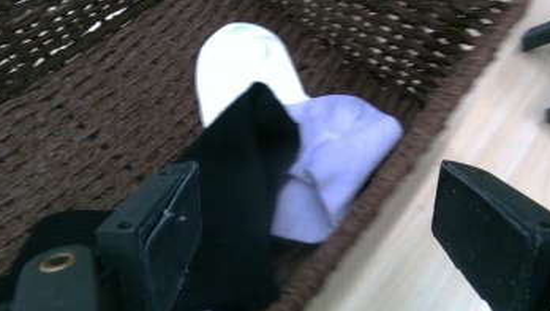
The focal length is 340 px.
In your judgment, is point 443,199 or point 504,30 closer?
point 443,199

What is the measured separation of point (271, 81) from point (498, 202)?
21.6 centimetres

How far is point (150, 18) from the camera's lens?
29.7 cm

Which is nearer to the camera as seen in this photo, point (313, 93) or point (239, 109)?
point (239, 109)

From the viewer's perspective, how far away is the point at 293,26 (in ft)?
1.008

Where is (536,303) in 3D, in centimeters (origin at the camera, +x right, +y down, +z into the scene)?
(5.2, 2.9, 6.6)

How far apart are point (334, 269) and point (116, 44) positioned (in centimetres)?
25.7

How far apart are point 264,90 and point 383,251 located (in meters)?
0.143

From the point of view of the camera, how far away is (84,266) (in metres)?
0.062

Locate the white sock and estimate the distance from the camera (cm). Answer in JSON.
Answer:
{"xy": [237, 59], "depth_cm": 27.5}

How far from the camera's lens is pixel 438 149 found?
27.8 cm

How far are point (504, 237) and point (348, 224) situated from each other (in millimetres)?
59

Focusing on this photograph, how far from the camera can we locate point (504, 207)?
0.070m

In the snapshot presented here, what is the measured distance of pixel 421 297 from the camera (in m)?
0.229

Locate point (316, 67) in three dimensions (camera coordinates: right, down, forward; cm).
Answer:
(3.6, -7.5, 29.1)

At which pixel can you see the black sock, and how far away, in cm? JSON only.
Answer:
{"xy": [245, 177], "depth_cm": 18.0}

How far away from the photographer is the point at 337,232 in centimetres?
12.3

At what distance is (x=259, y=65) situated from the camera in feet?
0.902

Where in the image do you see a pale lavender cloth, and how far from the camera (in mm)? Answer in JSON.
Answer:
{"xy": [337, 157], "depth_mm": 214}

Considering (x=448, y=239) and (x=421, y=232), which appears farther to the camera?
(x=421, y=232)
